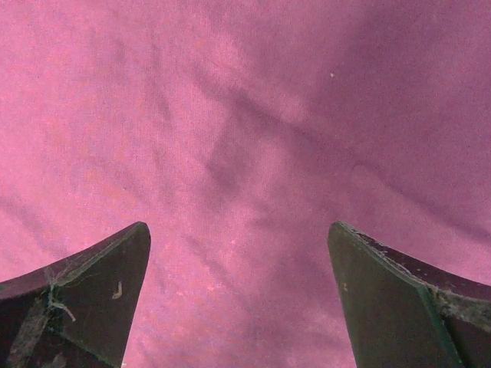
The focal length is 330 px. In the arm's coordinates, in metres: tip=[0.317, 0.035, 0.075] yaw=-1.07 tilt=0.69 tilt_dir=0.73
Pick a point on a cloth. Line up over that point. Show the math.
Cloth: pixel (238, 122)
Spot straight below the gripper: (258, 194)
Offset right in the picture ≈ -0.014 m
Offset up in the picture ≈ 0.046 m
Picture right, in the arm's axes = (cos(yaw), sin(yaw)) = (cos(-1.07), sin(-1.07)) = (0.480, -0.877)
Picture up, in the arm's axes = (-sin(yaw), cos(yaw)) = (0.877, 0.480)
Move = offset right * picture right + offset up * picture up = -0.014 * (0.480, -0.877) + 0.046 * (0.877, 0.480) = (0.034, 0.034) m
Goal = tip + move = (0.317, 0.035) + (0.034, 0.034) = (0.351, 0.069) m
Length of the move = sqrt(0.034^2 + 0.034^2) = 0.048 m
Lined up already (within 0.02 m)? 0.048 >= 0.02, so no
